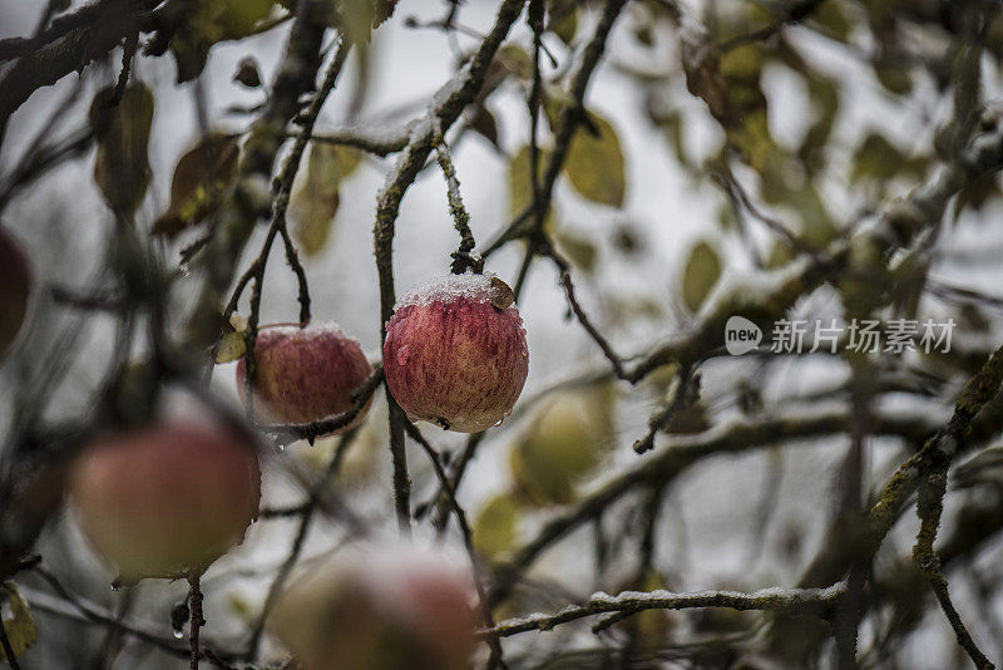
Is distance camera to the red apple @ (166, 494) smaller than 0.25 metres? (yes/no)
No.
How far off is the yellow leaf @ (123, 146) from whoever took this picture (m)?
0.485 metres.
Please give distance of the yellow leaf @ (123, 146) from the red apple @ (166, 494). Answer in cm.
13.8 centimetres.
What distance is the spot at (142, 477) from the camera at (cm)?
44.7 centimetres.
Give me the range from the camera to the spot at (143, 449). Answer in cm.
44.8 centimetres.
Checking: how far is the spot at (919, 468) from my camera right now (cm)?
55.4 centimetres.
